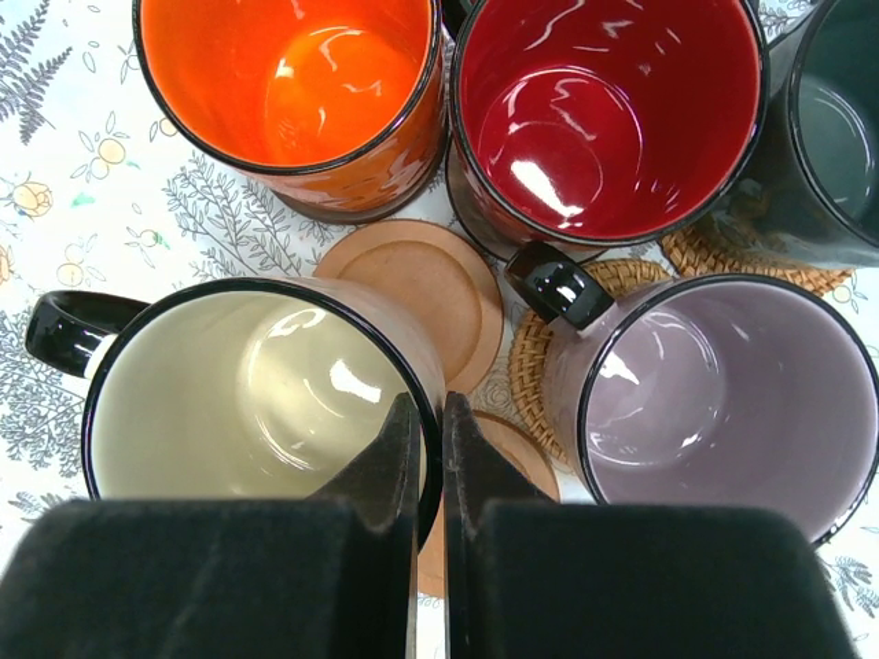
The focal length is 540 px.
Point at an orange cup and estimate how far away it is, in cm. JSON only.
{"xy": [309, 95], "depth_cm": 22.9}
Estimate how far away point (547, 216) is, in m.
0.24
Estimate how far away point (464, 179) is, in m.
0.24
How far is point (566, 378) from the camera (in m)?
0.18
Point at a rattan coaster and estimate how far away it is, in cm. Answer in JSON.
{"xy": [688, 250], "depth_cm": 23.8}
